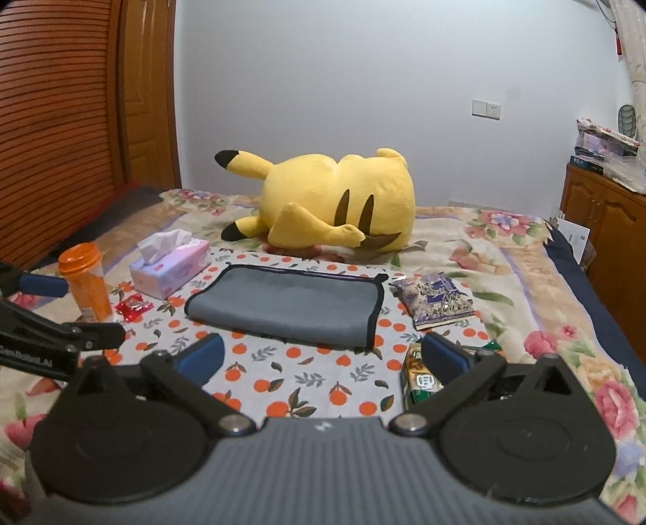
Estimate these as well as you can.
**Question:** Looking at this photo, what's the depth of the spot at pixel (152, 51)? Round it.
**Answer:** 128cm.

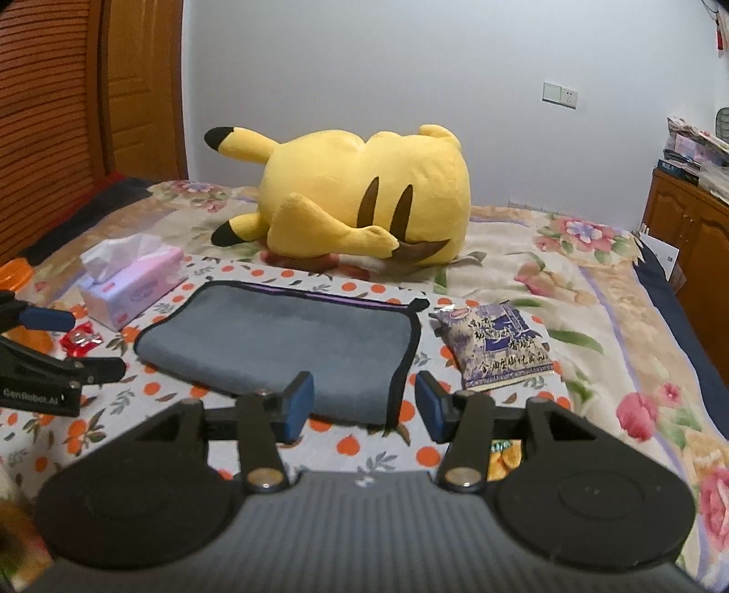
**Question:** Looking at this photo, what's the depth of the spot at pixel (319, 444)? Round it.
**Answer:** 26cm.

